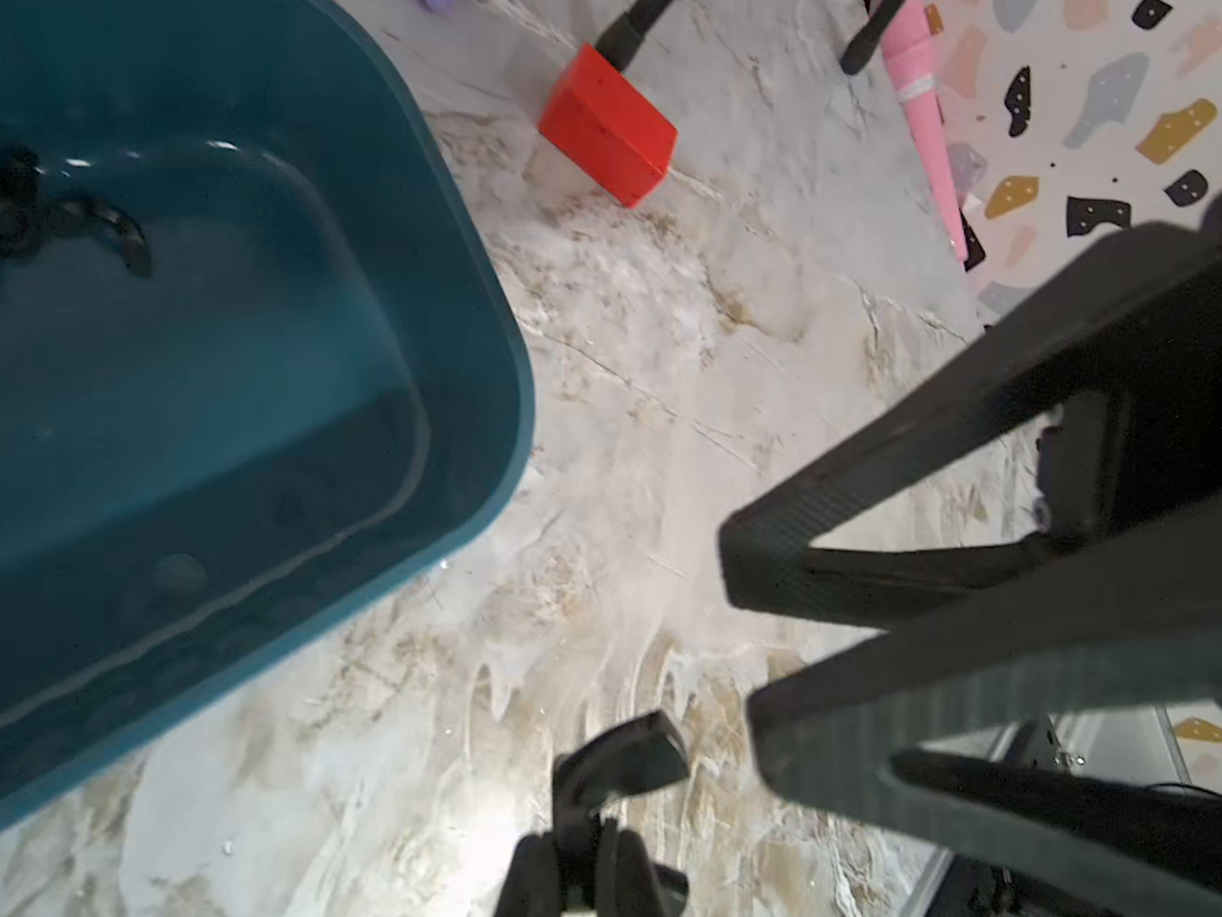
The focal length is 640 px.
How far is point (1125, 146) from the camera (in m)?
0.457
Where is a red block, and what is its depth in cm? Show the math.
Location: (600, 118)
Opposite edges: (557, 82), (664, 175)
Apparent span = √((664 − 557)² + (175 − 82)²) = 142 px
Actual span ≈ 5.9 cm
Distance = focal length × actual span / apparent span = 640 × 5.9 / 142 = 26.6 cm
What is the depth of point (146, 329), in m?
0.198
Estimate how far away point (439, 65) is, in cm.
26.9
